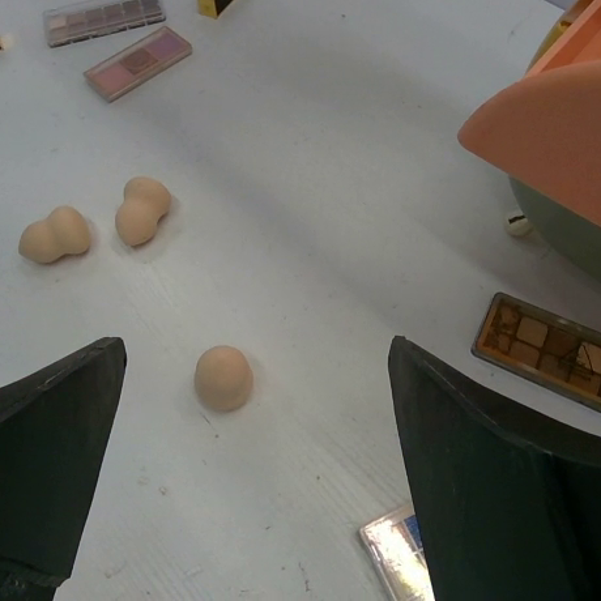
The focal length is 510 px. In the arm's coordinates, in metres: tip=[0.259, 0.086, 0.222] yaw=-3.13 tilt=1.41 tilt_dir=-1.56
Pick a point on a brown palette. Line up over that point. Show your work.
Brown palette: at (562, 356)
Going straight down, the gripper lands at: (279, 483)
Error right in the picture ≈ 0.196 m
Error up in the picture ≈ 0.080 m
Picture right, in the arm's axes = (cos(yaw), sin(yaw)) = (cos(-3.13), sin(-3.13)) = (-1.000, -0.012)
Picture up, in the arm's axes = (-sin(yaw), cos(yaw)) = (0.012, -1.000)
Move = error right * picture right + error up * picture up = 0.196 * (-1.000, -0.012) + 0.080 * (0.012, -1.000) = (-0.195, -0.082) m
New position = tip + move = (0.259, 0.086) + (-0.195, -0.082) = (0.064, 0.004) m
Distance to move = sqrt((-0.195)^2 + (-0.082)^2) = 0.212 m
Lined up before moving (within 0.02 m)? 0.212 >= 0.02, so no
